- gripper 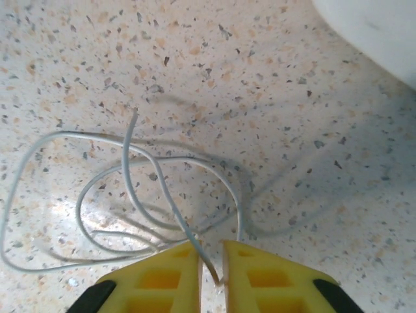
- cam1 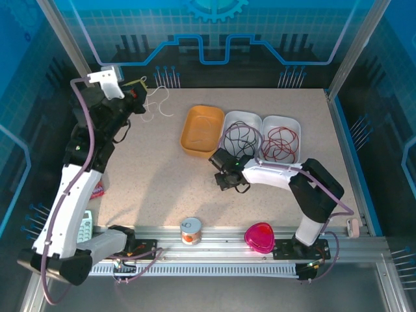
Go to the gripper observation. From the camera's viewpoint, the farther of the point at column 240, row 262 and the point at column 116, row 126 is the point at column 116, row 126.
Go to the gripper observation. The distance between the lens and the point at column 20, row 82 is 4.2 inches.
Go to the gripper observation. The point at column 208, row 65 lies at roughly 4.1 inches from the camera.
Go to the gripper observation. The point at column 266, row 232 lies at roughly 4.3 inches from the camera.
